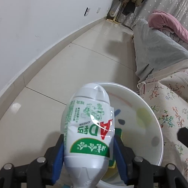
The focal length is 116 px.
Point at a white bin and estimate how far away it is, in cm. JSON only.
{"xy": [154, 120], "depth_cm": 20.7}
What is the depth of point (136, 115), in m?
0.24
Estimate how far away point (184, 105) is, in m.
0.27
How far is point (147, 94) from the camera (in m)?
0.31
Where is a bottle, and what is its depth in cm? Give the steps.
Pixel: (87, 133)
Endpoints: (63, 139), (113, 137)
Apparent span = sqrt((113 - 63)^2 + (139 - 137)^2) = 50 px
Real span ≈ 4.9 cm
Depth = focal length * real span / apparent span = 116 * 4.9 / 50 = 11.4 cm
